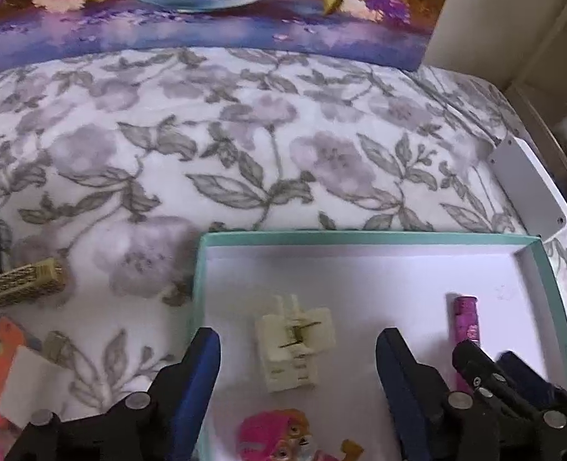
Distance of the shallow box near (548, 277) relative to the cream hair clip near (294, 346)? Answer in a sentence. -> The segment joining the cream hair clip near (294, 346) and the shallow box near (548, 277) has a length of 24.0 cm.
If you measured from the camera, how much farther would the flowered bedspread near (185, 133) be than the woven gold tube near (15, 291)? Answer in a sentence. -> The front-to-back separation from the woven gold tube near (15, 291) back to the flowered bedspread near (185, 133) is 10.0 cm.
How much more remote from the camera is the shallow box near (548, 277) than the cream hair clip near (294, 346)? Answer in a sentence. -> The shallow box near (548, 277) is more remote from the camera than the cream hair clip near (294, 346) by 7.7 cm.
